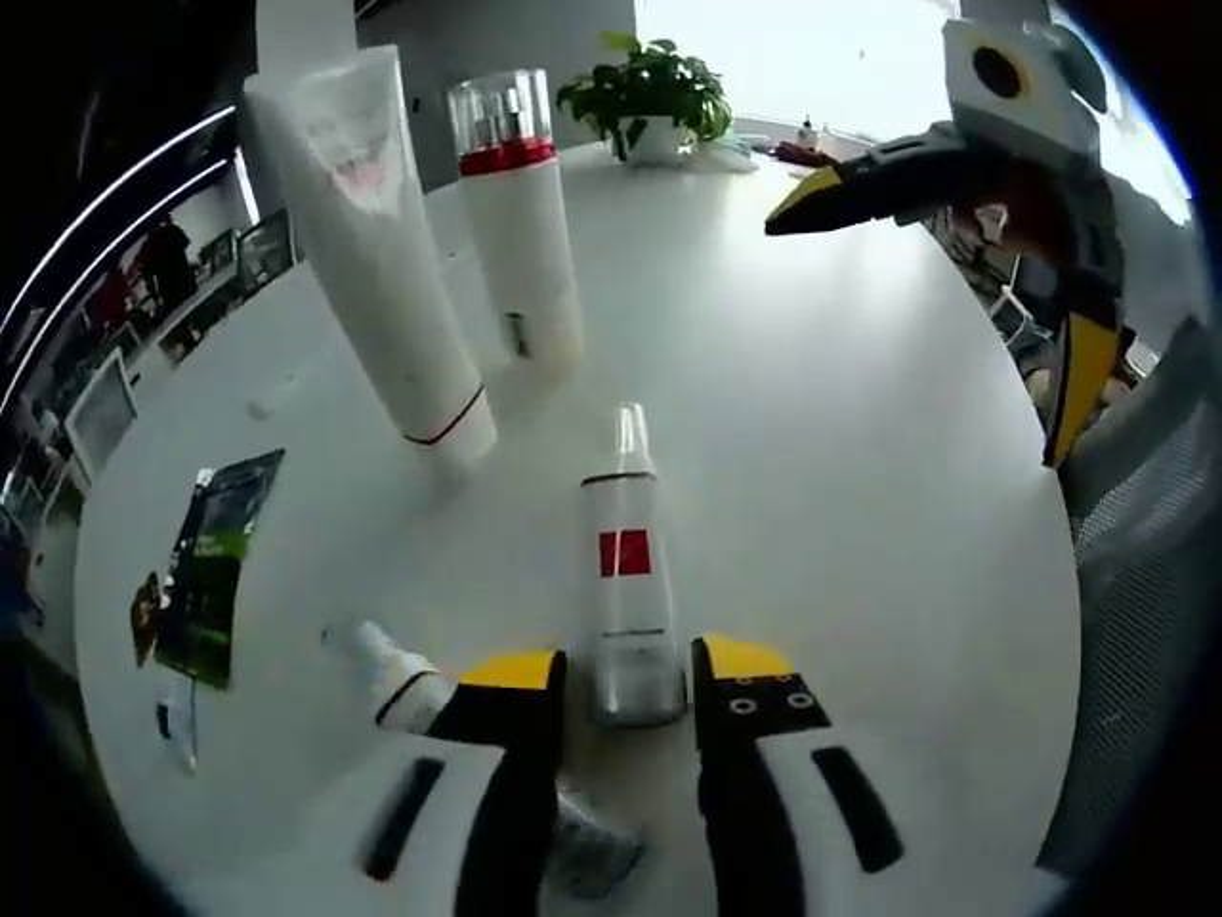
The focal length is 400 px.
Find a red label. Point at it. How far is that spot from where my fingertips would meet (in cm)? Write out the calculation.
Where the fingertips would meet: at (610, 614), depth ≈ 12.4 cm
Red label: at (621, 549), depth ≈ 12.2 cm
Ahead = object depth - fingertip depth = 12.2 - 12.4 = -0.2 cm
Right of the fingertips ≈ 0.4 cm
Down from the fingertips ≈ -2.3 cm
Total distance = √(ahead² + right² + down²) = √((-0.2)² + 0.4² + (-2.3)²) = 2.3 cm
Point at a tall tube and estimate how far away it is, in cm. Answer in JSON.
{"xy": [392, 323], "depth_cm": 11.4}
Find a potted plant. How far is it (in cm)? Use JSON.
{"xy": [634, 113], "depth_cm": 60.9}
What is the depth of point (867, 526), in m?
0.149
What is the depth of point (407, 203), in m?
0.101
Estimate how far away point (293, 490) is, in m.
0.181
